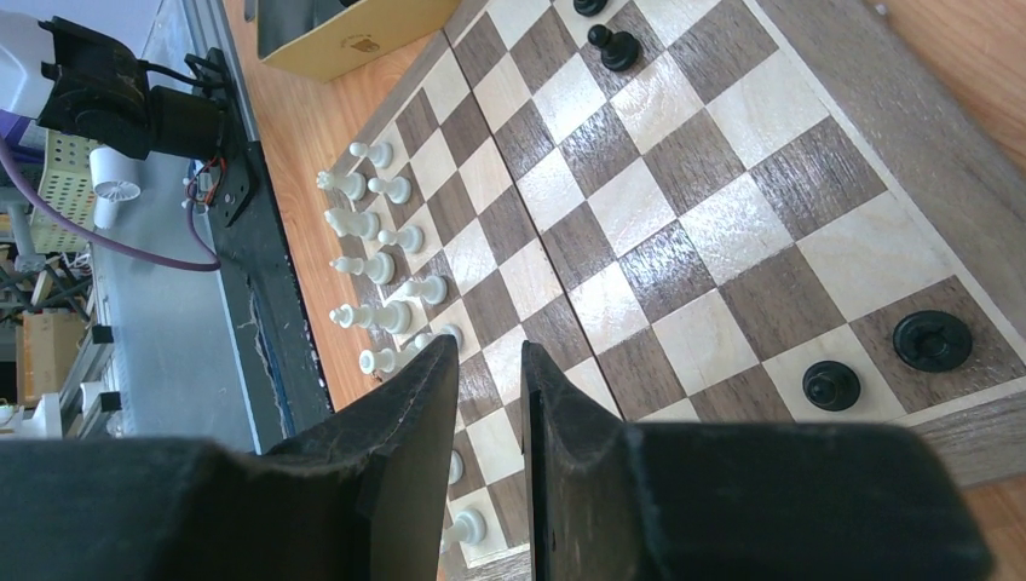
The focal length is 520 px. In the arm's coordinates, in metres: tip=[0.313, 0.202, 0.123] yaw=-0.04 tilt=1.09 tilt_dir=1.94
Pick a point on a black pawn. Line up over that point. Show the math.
Black pawn: at (931, 333)
Going straight down, the gripper lands at: (618, 342)
Gap right in the image ≈ 0.102 m
Gap up in the image ≈ 0.005 m
Image right, in the arm's axes = (cos(yaw), sin(yaw)) = (cos(-0.04), sin(-0.04)) = (0.999, -0.040)
Image up, in the arm's axes = (-sin(yaw), cos(yaw)) = (0.040, 0.999)
Move = gap right × image right + gap up × image up = 0.102 × (0.999, -0.040) + 0.005 × (0.040, 0.999) = (0.102, 0.001) m
New position = tip + move = (0.313, 0.202) + (0.102, 0.001) = (0.415, 0.203) m
Distance to move = √(0.102² + 0.001²) = 0.102 m
Lined up before moving (within 0.02 m)? 0.102 ≥ 0.02, so no
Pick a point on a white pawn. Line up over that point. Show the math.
White pawn: at (397, 188)
Going straight down, the gripper lands at: (618, 342)
Gap right in the image ≈ -0.136 m
Gap up in the image ≈ 0.088 m
Image right, in the arm's axes = (cos(yaw), sin(yaw)) = (cos(-0.04), sin(-0.04)) = (0.999, -0.040)
Image up, in the arm's axes = (-sin(yaw), cos(yaw)) = (0.040, 0.999)
Move = gap right × image right + gap up × image up = -0.136 × (0.999, -0.040) + 0.088 × (0.040, 0.999) = (-0.132, 0.093) m
New position = tip + move = (0.313, 0.202) + (-0.132, 0.093) = (0.181, 0.295) m
Distance to move = √((-0.132)² + 0.093²) = 0.161 m
Lined up before moving (within 0.02 m)? 0.161 ≥ 0.02, so no
